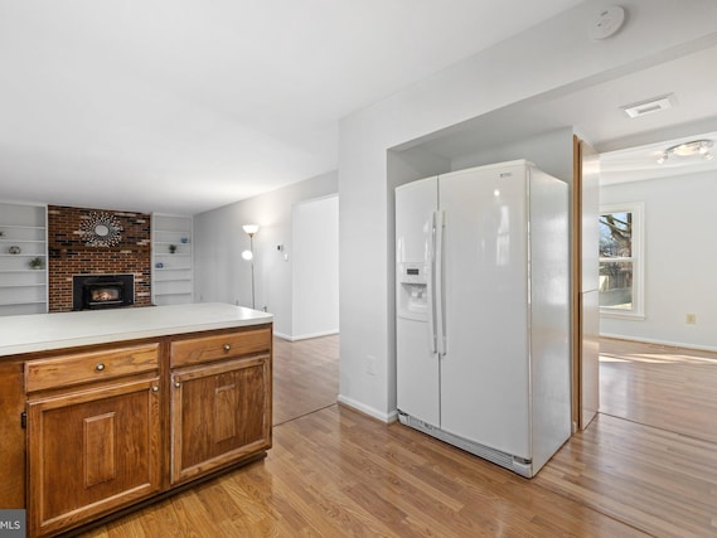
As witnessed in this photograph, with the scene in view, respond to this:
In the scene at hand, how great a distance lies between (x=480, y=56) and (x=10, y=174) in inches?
226

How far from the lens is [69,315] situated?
2.02 metres

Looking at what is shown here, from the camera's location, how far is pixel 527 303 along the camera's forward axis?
2.04 meters

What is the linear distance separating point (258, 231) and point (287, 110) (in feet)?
11.9

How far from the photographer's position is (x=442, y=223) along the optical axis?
91.9 inches

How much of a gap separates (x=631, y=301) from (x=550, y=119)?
4.31 meters

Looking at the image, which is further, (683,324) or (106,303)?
(106,303)

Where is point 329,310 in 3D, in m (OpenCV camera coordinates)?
(-0.50, 0.70, 6.07)

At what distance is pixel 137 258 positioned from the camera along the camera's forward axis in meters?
7.78

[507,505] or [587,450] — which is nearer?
[507,505]

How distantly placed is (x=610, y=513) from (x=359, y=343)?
69.0 inches

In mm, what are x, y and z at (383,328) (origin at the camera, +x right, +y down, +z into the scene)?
(184, 448, 2729)

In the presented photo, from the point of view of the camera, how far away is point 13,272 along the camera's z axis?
640 cm

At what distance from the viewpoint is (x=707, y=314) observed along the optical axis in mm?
4935

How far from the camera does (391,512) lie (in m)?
1.75

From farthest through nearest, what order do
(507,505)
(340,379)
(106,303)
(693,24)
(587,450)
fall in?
1. (106,303)
2. (340,379)
3. (587,450)
4. (507,505)
5. (693,24)

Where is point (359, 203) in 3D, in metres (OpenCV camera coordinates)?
(0.00, -0.54, 2.94)

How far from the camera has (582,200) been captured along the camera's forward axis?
2632mm

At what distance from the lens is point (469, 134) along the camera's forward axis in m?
2.77

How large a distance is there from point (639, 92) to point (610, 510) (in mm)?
2356

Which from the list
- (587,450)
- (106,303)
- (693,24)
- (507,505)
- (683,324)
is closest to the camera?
(693,24)

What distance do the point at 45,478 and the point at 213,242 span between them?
263 inches

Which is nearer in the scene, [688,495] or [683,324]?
[688,495]
